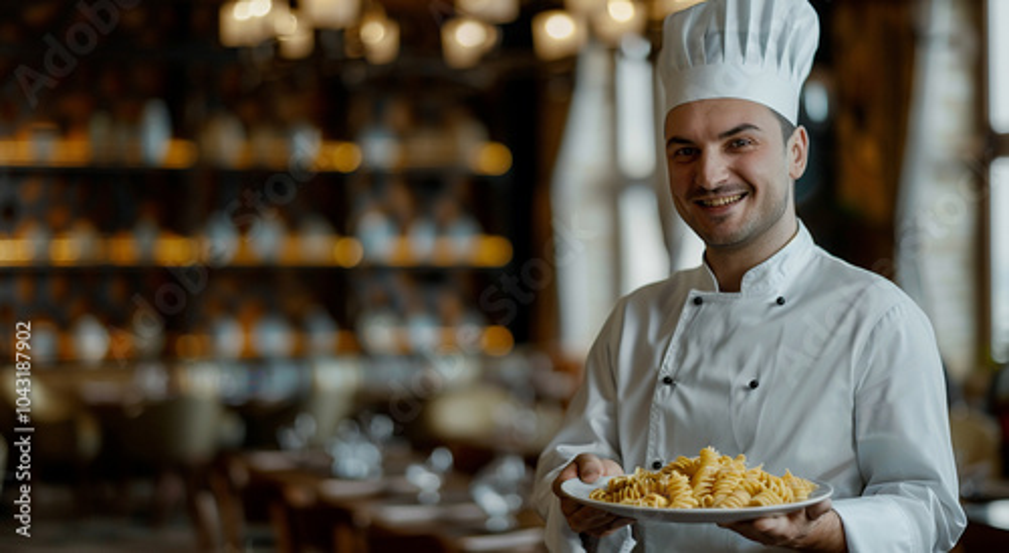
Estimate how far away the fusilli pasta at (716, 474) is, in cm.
151.2
